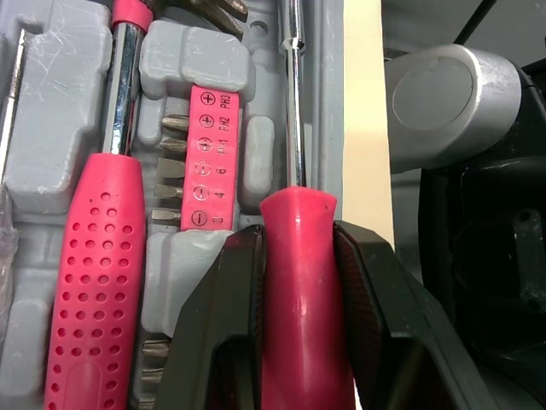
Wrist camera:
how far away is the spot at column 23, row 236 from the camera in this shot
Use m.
0.098m
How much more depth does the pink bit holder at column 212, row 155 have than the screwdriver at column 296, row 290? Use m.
0.031m
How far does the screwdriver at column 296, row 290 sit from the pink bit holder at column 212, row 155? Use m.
0.053m
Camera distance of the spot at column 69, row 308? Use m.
0.093m
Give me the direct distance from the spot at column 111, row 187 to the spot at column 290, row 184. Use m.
0.054m
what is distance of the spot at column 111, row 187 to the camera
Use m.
0.099m
